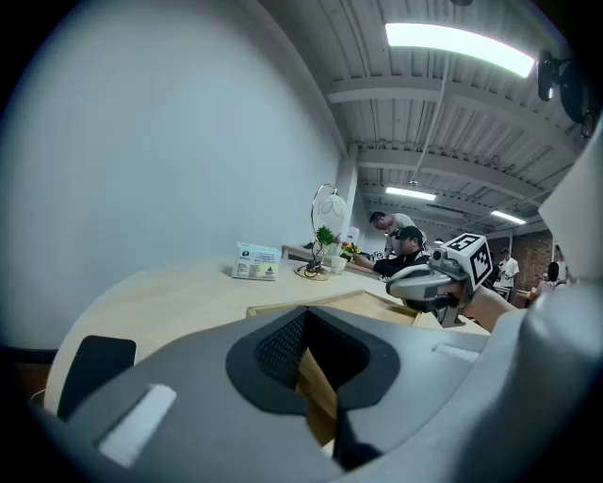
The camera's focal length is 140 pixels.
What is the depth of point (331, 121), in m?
1.857
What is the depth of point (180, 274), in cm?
29.1
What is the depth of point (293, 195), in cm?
148.6
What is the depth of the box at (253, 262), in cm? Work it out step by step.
Physical span ~ 12.4 cm
Endpoints: (235, 259), (278, 267)
Apparent span = sqrt((278 - 235)**2 + (267 - 259)**2) = 44 px
Depth = focal length * physical span / apparent span = 140 * 12.4 / 44 = 39.5 cm
